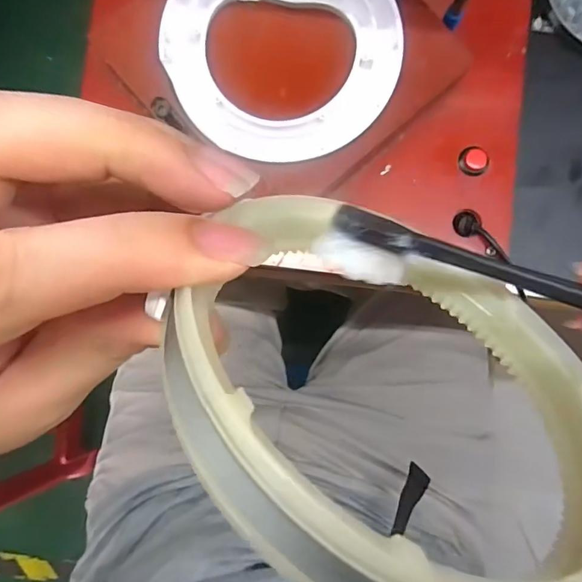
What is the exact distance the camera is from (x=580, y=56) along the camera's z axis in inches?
13.61

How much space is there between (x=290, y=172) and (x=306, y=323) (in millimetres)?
375

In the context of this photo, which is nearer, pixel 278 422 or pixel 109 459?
pixel 278 422

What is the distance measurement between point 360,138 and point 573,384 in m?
0.176

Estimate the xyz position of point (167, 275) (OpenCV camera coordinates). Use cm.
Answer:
(-2.5, -0.3, 9.6)

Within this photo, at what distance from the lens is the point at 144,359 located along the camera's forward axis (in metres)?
0.524

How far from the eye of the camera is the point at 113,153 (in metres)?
0.100

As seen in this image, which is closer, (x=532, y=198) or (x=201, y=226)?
(x=201, y=226)

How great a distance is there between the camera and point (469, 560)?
18.60 inches

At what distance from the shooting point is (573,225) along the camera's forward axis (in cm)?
34.6

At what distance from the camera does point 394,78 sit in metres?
0.265

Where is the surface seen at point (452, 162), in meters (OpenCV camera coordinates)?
(0.102, -0.082, 0.299)

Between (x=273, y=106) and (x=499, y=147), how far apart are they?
0.477ft

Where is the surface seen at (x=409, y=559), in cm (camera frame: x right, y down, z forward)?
(1.8, 4.1, 7.4)

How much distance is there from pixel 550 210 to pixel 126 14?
0.312 meters

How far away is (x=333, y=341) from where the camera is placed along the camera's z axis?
0.602 meters

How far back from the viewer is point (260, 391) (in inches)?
19.12

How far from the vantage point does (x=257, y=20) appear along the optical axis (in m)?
0.268

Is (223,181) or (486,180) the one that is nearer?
(223,181)

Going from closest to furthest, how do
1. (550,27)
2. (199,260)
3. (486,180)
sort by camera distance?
(199,260)
(486,180)
(550,27)

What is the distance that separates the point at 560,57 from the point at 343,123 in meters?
0.204

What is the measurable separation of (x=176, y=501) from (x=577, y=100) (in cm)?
46.9

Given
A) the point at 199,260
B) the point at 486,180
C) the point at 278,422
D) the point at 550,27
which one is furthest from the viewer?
the point at 278,422
